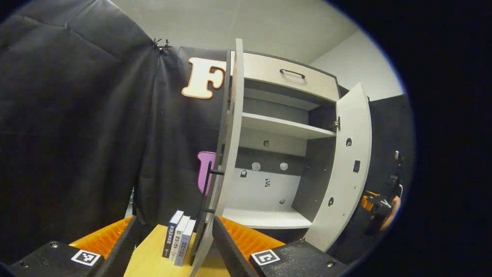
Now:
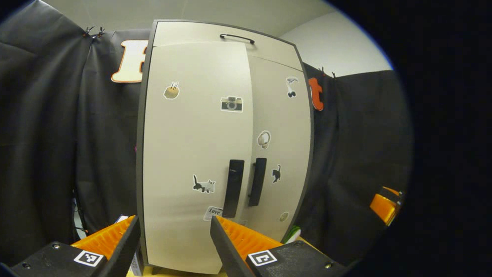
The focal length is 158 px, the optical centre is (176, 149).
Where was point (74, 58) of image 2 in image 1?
[147, 68]
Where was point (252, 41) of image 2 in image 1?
[303, 76]
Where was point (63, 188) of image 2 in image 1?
[127, 181]
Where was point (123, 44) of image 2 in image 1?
[190, 60]
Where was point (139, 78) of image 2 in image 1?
[206, 95]
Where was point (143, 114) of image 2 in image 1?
[224, 130]
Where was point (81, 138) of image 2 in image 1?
[150, 140]
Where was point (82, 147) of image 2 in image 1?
[149, 148]
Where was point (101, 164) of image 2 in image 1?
[164, 165]
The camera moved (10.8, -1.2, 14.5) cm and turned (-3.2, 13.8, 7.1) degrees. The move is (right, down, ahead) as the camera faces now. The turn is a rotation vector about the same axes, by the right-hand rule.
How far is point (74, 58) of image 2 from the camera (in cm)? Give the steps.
Match in image 1: (147, 68)
Lens distortion: too large to triangulate
Estimated depth: about 57.6 cm
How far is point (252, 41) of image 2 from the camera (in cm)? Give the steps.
Match in image 1: (303, 76)
Lens distortion: too large to triangulate
Estimated depth: about 37.5 cm
